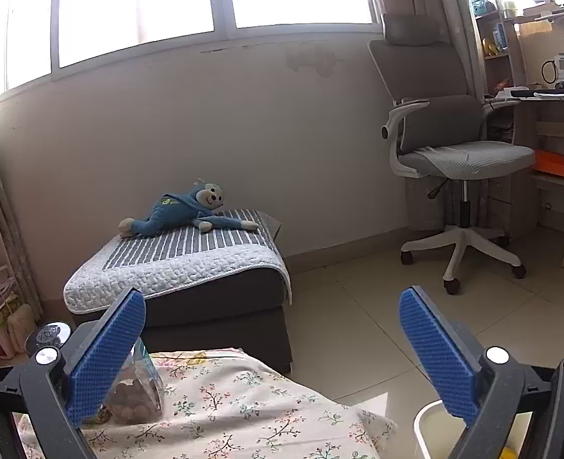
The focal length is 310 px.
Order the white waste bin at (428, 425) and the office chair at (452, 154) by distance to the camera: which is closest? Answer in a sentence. Pretty sure it's the white waste bin.
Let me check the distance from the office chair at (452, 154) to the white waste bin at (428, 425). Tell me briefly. About 0.852 metres apart.
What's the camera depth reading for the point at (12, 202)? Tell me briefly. Somewhere near 1.032 metres.
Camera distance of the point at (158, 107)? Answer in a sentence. I'd say 1.104 metres.
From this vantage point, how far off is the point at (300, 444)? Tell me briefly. Estimated at 0.351 metres.
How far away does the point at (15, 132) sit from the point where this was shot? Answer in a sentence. It's roughly 0.958 metres from the lens.
